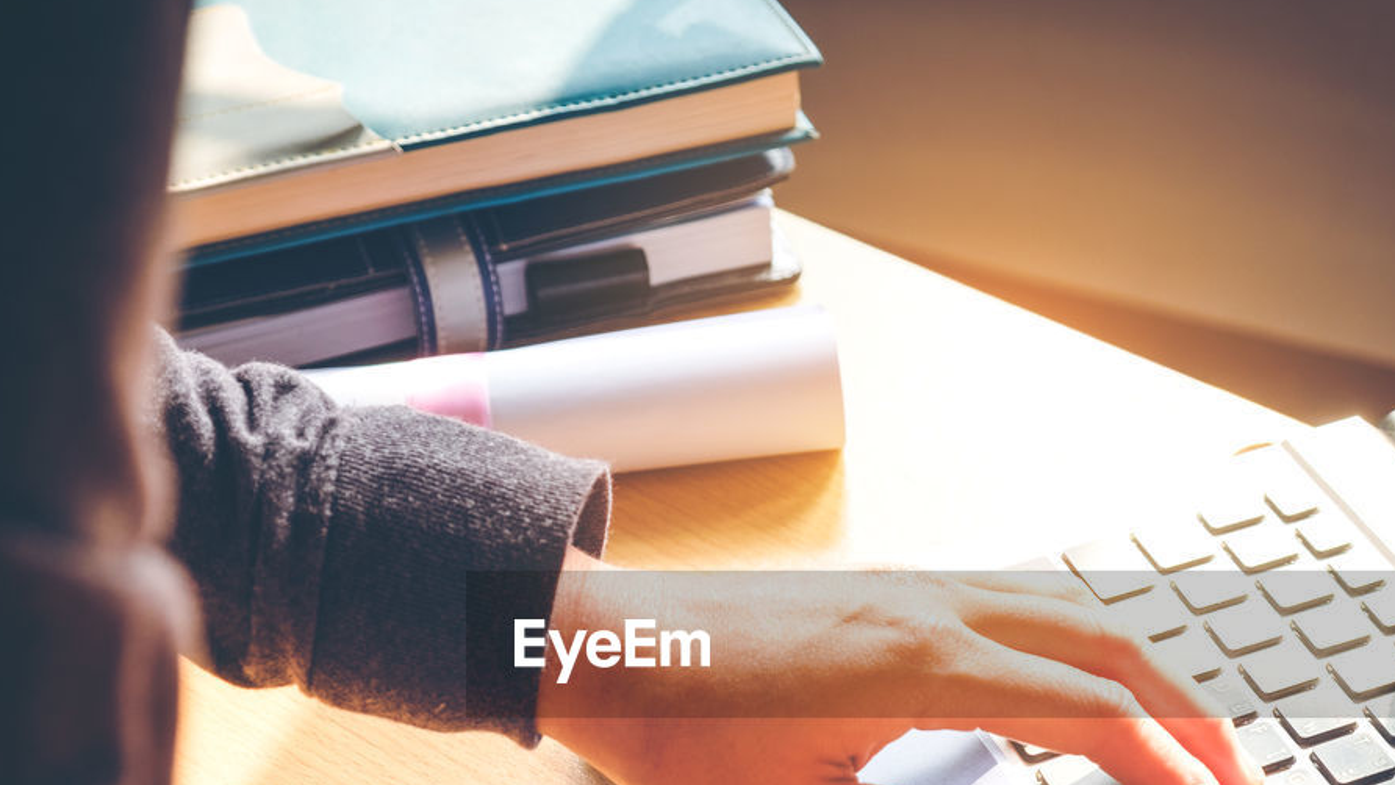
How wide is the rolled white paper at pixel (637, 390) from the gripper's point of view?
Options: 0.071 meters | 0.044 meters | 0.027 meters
0.044 meters
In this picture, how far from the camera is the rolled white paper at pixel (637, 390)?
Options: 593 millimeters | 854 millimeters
593 millimeters
